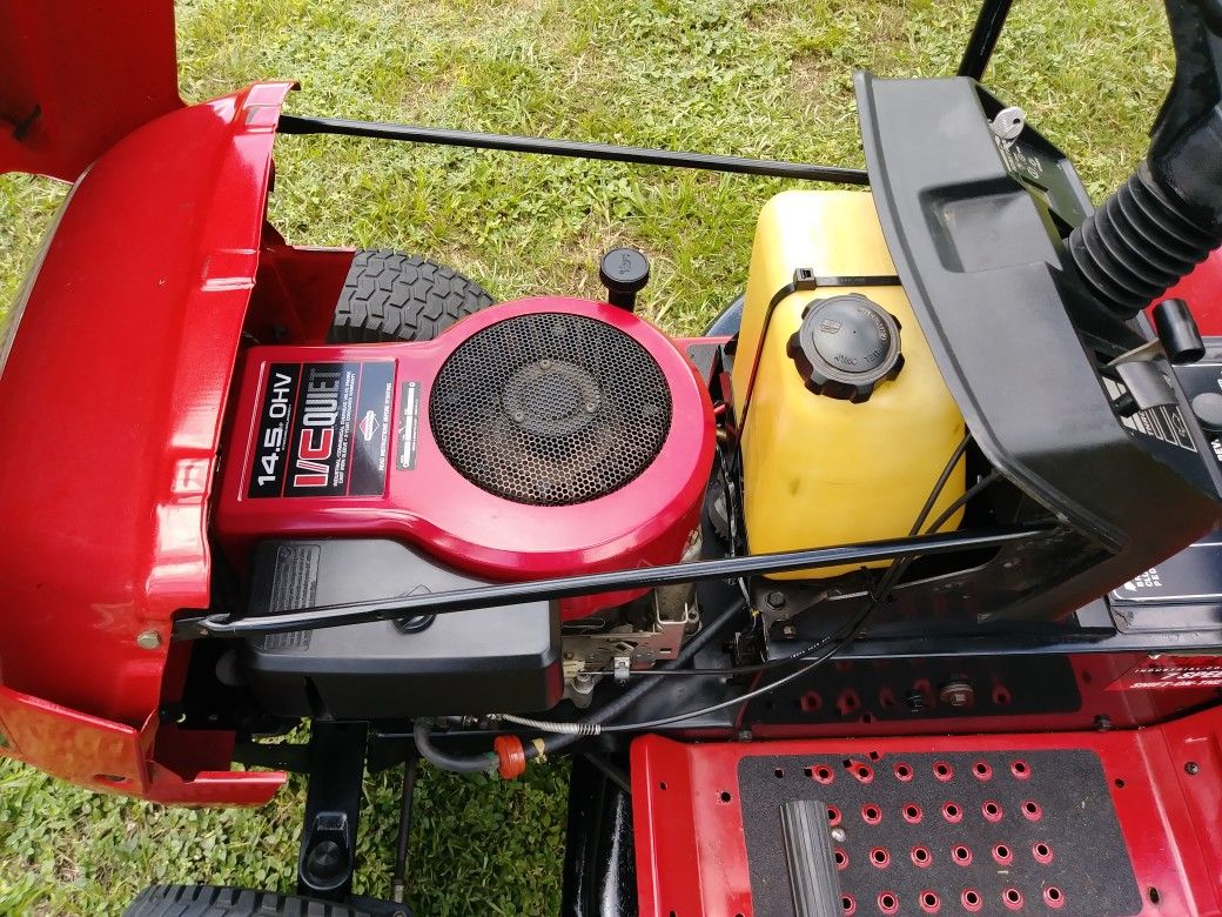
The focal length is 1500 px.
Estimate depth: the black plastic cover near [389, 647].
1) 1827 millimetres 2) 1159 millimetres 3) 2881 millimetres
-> 2)
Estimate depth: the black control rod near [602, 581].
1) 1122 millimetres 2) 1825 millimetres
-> 1)
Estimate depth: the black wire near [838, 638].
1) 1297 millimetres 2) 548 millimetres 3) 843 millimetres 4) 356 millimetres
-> 1)
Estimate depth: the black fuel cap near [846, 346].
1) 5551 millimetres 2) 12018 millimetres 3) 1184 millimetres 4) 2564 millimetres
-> 3)
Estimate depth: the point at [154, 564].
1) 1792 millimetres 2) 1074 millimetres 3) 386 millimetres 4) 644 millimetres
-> 2)
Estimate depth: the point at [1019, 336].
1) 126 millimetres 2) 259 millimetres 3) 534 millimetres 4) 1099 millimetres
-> 4)
